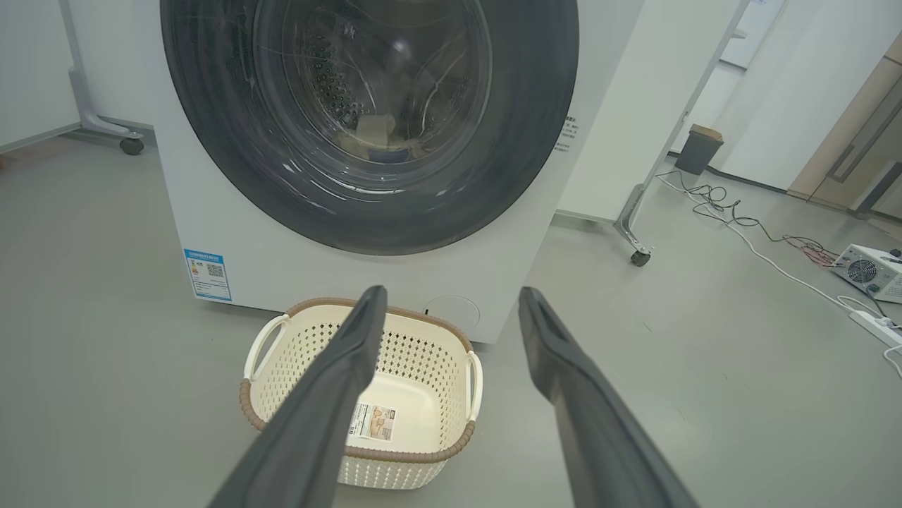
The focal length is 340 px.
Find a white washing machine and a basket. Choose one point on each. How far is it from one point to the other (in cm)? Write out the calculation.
White washing machine: at (374, 122), depth: about 49.5 cm
Basket: at (424, 383), depth: about 59.5 cm
Difference in the image plane: about 42.2 cm
Depth difference = 59.5 - 49.5 = 10.0 cm
Distance = sqrt(difference in the image plane^2 + depth difference^2) = sqrt(42.2^2 + 10.0^2) = 43.4 cm
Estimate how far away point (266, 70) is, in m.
0.431
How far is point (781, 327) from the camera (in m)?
1.081
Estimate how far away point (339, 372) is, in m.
0.077
